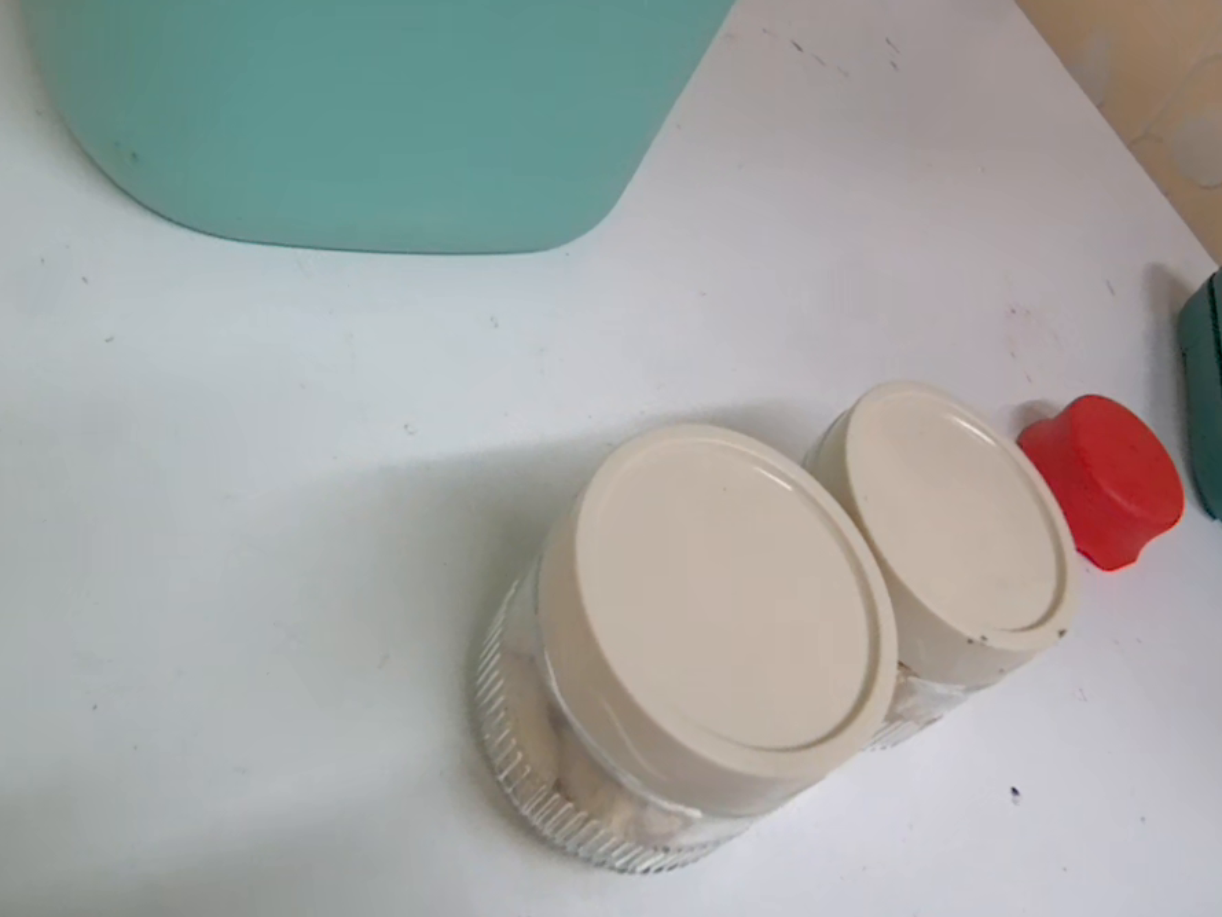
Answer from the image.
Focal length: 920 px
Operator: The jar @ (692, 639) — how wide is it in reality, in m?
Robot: 0.070 m.
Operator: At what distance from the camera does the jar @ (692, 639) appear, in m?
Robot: 0.184 m.
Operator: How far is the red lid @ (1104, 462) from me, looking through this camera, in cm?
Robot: 38.1 cm.
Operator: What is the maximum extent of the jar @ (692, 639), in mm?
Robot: 99 mm.
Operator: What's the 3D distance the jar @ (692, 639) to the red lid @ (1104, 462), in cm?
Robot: 26.5 cm.
